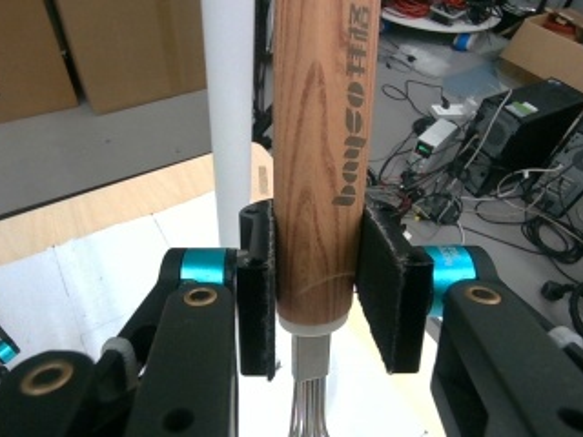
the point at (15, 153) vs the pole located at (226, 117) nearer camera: The pole located at (226, 117)
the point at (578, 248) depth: 140.3 cm
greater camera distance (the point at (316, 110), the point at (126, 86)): The point at (126, 86)
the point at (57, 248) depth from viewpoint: 47.9 cm
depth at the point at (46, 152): 153.2 cm
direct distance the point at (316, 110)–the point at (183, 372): 5.7 cm
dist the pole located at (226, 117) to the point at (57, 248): 41.5 cm
